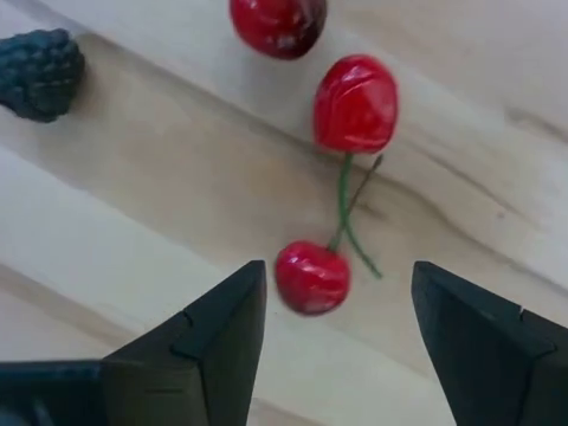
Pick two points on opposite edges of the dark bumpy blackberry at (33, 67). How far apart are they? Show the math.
Physical span ≈ 2.6 cm
Edge pixels: (9, 109), (58, 28)
Span in the image = √((58 − 9)² + (109 − 28)²) = 95 px
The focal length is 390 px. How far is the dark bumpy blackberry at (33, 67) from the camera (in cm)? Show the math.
Distance = focal length × physical span ÷ span in the image = 390 × 2.6 ÷ 95 = 10.7 cm
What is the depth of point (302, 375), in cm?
15.0
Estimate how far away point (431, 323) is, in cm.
9.4
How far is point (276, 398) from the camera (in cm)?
15.5
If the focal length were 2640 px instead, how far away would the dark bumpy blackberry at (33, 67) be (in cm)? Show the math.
Distance = focal length × physical span ÷ span in the image = 2640 × 2.6 ÷ 95 = 72.3 cm
